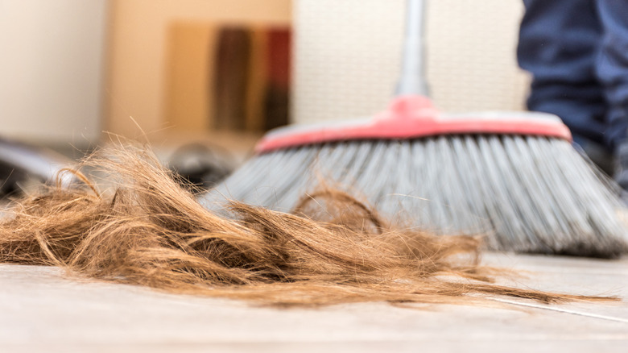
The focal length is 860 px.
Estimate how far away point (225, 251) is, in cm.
52.9
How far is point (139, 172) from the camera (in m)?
0.538
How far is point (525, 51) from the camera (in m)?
0.915
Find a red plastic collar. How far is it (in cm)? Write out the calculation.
Location: (417, 125)
Opposite edges: (255, 147), (559, 120)
Apparent span = √((559 - 255)² + (147 - 120)²) = 305 px
Physical span ≈ 26.0 cm
Depth = focal length · physical span / apparent span = 860 · 26.0 / 305 = 73.3 cm
